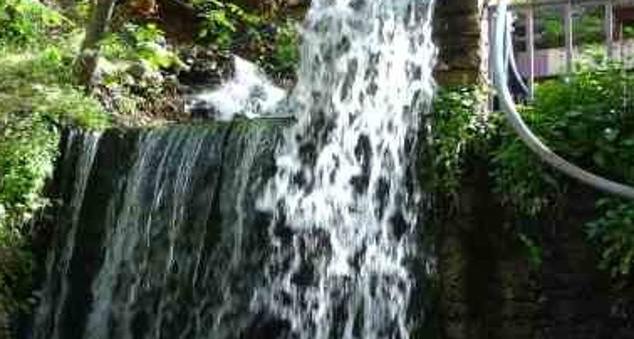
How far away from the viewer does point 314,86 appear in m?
6.76

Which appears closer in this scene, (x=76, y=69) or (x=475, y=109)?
(x=475, y=109)

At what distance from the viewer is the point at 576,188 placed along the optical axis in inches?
220

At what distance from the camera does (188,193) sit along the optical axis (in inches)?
269

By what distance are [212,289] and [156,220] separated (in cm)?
78

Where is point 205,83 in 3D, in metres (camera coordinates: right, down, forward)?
(-1.21, -0.94, 9.81)

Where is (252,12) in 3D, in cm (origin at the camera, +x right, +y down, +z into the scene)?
(-83, -202, 1169)

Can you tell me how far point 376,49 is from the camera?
21.8 feet

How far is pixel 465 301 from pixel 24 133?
3917mm

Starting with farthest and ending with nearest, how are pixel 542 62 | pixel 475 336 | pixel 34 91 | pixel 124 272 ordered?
pixel 542 62 > pixel 34 91 > pixel 124 272 > pixel 475 336

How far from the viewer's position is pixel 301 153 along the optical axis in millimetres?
6534

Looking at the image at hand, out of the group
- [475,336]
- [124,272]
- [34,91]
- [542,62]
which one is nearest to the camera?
[475,336]

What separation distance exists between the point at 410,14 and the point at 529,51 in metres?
0.92

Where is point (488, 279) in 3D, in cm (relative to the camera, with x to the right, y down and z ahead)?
(106, 68, 570)

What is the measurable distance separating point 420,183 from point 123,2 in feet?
20.1

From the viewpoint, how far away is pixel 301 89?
6806 millimetres

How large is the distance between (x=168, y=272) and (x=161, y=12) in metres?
5.50

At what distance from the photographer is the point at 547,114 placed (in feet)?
18.8

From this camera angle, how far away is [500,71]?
487 cm

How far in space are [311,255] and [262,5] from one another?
6209 millimetres

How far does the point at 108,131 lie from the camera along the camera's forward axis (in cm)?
747

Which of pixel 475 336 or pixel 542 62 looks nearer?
pixel 475 336
